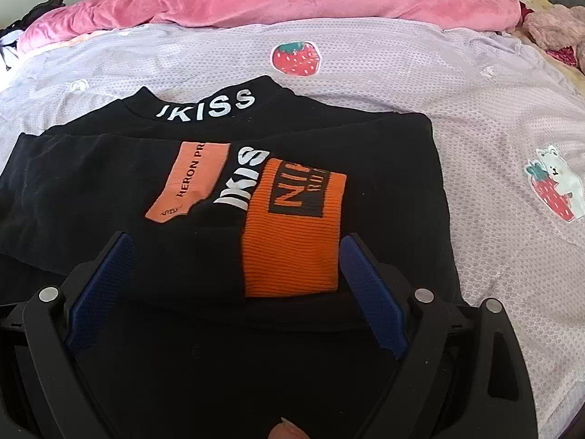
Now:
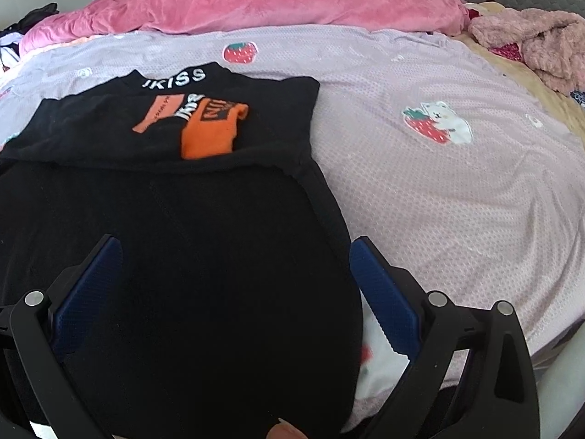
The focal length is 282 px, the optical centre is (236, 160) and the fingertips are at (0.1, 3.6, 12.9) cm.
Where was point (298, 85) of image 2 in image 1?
[411, 131]
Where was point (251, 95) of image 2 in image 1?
[342, 148]
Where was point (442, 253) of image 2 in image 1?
out of view
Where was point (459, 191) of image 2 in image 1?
out of view
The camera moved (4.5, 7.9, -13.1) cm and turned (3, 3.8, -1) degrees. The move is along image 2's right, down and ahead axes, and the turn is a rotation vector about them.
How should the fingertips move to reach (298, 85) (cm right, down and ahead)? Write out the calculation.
Same point in image 1: (411, 131)
Lens distortion: too large to triangulate
Depth by eye ≈ 31.9 cm
Right of the camera ≈ 7.3 cm
Down from the camera ≈ -8.9 cm
From the fingertips = (right, down, depth) − fingertips = (7.3, -8.9, 31.9) − (0.1, 3.6, 12.9) = (7.2, -12.5, 19.0) cm
Would the fingertips close on that exact spot? no
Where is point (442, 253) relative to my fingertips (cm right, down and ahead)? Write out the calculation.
Same point in image 1: out of view, so can't triangulate
Depth by eye ≈ 14.6 cm
Right of the camera ≈ 14.0 cm
Down from the camera ≈ 6.3 cm
From the fingertips = (right, down, depth) − fingertips = (14.0, 6.3, 14.6) − (0.1, 3.6, 12.9) = (13.9, 2.7, 1.7) cm
Would the fingertips close on that exact spot? no
